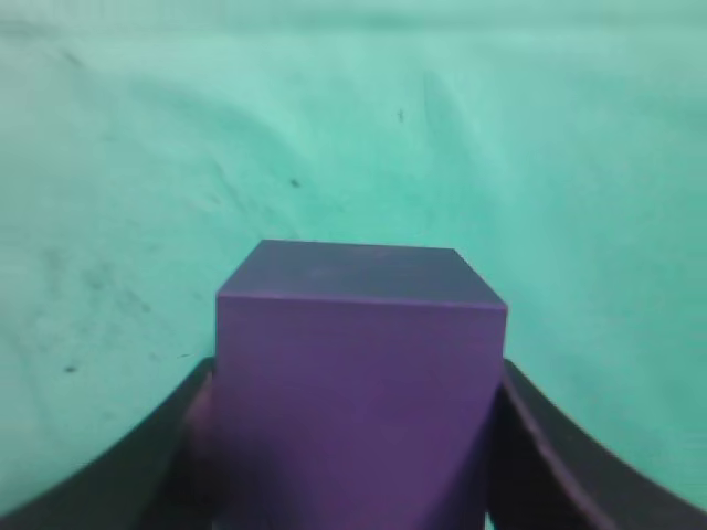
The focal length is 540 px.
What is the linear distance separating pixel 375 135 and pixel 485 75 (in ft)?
0.148

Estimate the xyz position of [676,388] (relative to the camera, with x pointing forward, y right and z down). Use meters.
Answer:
(0.232, 0.136, 0.061)

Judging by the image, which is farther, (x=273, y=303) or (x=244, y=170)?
(x=244, y=170)

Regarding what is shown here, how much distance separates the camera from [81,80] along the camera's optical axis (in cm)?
19.4

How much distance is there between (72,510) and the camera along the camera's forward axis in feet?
0.226

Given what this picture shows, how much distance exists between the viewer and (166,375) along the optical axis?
223mm

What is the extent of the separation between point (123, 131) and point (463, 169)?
0.127 meters

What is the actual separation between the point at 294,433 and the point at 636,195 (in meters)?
0.171

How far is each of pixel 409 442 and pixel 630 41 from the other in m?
0.169

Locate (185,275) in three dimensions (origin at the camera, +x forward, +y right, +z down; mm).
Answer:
(213, -67, 12)

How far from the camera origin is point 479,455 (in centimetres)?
10.6

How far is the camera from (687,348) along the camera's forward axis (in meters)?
0.228

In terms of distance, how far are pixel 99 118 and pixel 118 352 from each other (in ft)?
0.302

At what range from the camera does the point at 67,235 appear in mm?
208

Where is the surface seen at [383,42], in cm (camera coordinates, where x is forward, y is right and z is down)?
(19.4, 1.0, -7.2)

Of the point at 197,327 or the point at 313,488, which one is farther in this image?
the point at 197,327

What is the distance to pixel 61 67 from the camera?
0.193 meters

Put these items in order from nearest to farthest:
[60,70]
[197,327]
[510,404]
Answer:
1. [510,404]
2. [60,70]
3. [197,327]

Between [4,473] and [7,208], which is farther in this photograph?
[4,473]

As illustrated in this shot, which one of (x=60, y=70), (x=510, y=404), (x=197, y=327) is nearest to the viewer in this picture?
(x=510, y=404)

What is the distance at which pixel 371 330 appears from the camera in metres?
0.101

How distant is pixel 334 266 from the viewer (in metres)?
0.129

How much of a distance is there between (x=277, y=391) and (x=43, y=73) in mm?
158
